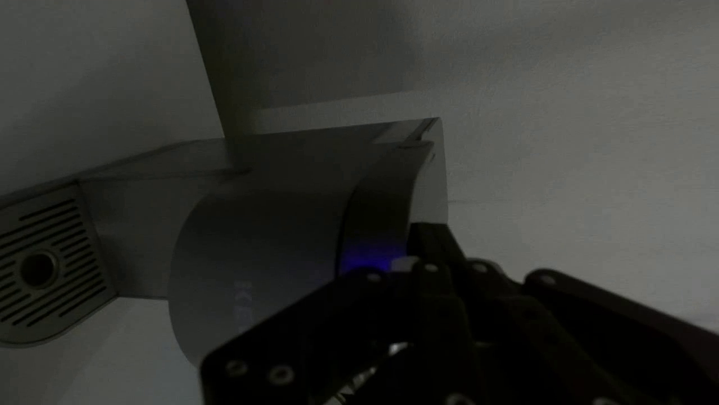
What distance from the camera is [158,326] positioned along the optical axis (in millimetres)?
445

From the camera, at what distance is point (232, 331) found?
0.20 m

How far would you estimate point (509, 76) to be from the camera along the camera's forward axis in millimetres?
615

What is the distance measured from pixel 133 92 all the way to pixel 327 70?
0.35 metres

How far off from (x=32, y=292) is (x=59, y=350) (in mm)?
74

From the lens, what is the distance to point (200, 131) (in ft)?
1.69

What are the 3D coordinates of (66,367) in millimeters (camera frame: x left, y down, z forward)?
(249, 137, 348)

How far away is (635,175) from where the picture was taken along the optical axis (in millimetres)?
622

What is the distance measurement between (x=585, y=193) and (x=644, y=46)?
0.723 feet

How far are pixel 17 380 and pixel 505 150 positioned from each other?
643 mm

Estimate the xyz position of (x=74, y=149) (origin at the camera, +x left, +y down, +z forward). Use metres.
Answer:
(0.246, -0.048, 0.353)

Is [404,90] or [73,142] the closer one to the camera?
[73,142]

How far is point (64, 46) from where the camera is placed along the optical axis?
0.35 metres

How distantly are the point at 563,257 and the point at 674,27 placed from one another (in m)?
0.37

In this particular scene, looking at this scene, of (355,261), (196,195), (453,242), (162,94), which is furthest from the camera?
(162,94)

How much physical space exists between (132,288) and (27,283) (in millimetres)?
74

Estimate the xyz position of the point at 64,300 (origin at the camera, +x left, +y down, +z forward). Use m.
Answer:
(0.230, 0.074, 0.320)

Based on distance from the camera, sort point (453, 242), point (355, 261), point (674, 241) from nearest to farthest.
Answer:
1. point (453, 242)
2. point (355, 261)
3. point (674, 241)

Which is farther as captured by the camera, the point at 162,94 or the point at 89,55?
the point at 162,94

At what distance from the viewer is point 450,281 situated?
0.12m

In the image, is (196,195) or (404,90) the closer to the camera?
(196,195)

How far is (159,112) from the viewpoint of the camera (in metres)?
0.45

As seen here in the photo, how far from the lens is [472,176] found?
2.289 feet
